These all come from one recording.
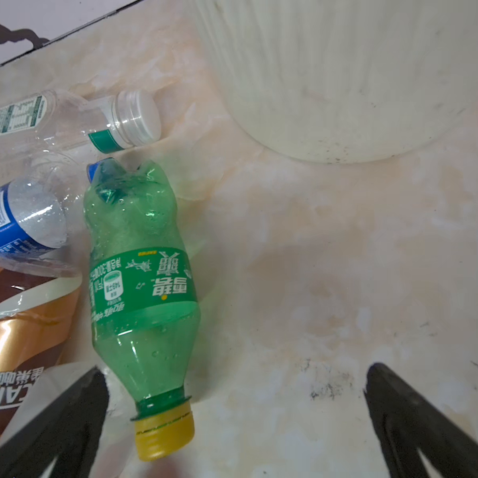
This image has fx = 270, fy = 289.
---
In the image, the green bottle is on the left.
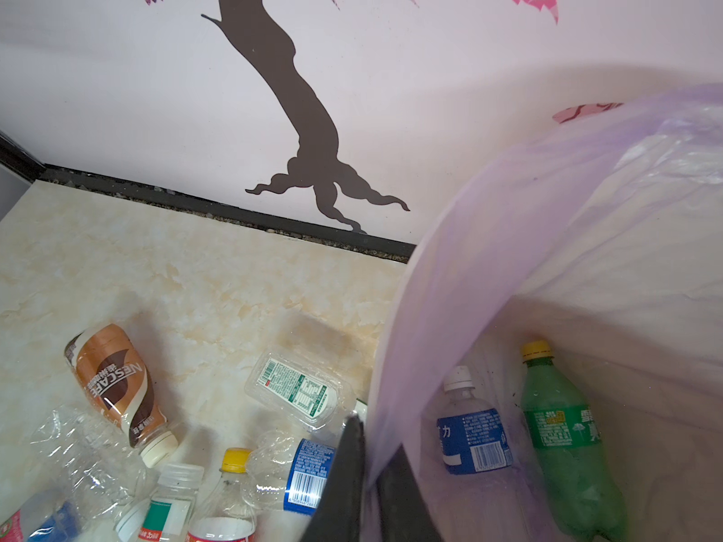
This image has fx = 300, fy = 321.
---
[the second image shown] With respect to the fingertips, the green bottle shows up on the right side of the frame.
